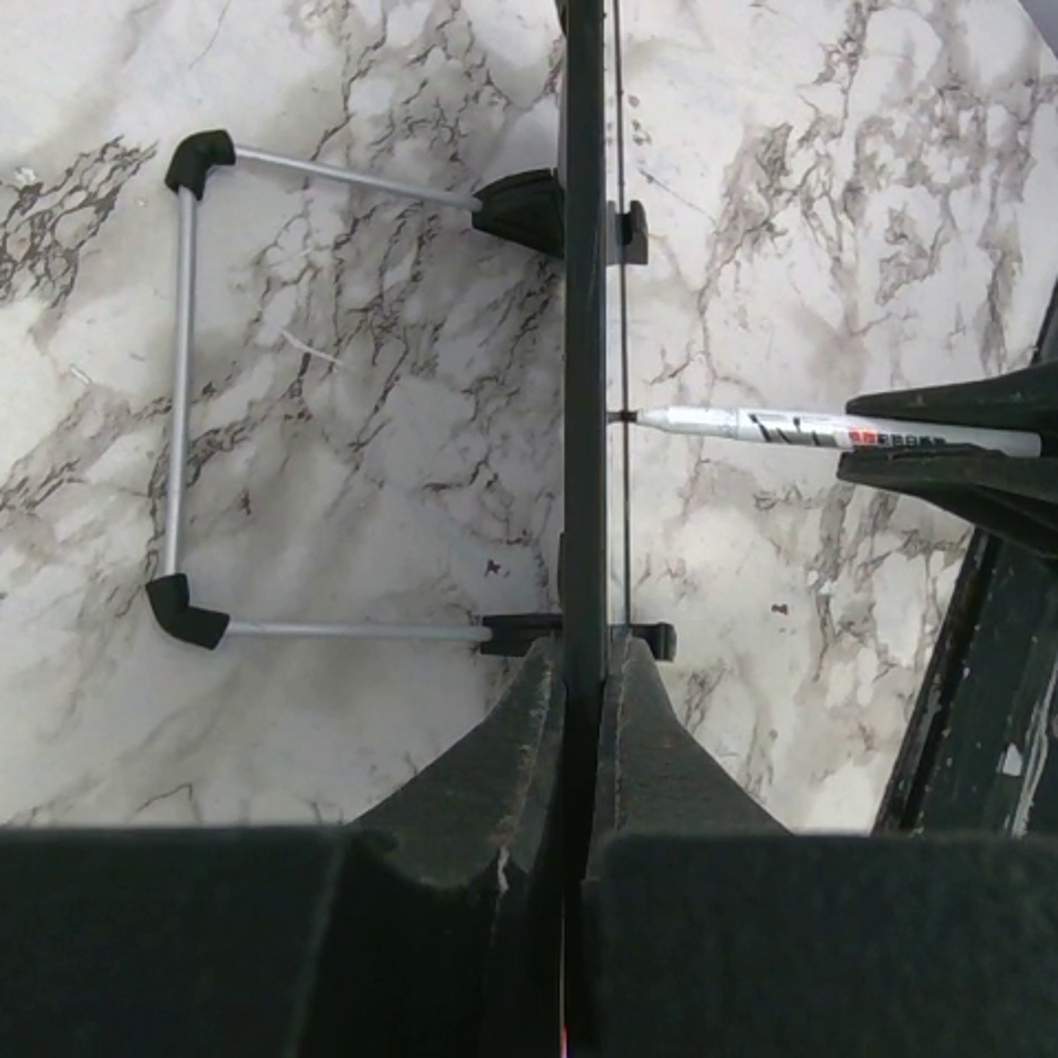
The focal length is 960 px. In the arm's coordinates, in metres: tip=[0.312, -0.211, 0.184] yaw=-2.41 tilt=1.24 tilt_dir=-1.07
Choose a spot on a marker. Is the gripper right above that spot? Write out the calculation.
Marker: pixel (743, 424)
Spot straight below the gripper: (296, 740)
Error right in the picture ≈ 0.092 m
Error up in the picture ≈ 0.088 m
Picture right, in the arm's axes = (cos(yaw), sin(yaw)) = (cos(-2.41), sin(-2.41)) = (-0.744, -0.668)
Picture up, in the arm's axes = (-sin(yaw), cos(yaw)) = (0.668, -0.744)
Move = error right × picture right + error up × picture up = 0.092 × (-0.744, -0.668) + 0.088 × (0.668, -0.744) = (-0.010, -0.127) m
Goal = tip + move = (0.312, -0.211) + (-0.010, -0.127) = (0.302, -0.338) m
Distance to move = √((-0.010)² + (-0.127)²) = 0.127 m
Lined up (within 0.02 m)? 0.127 ≥ 0.02, so no
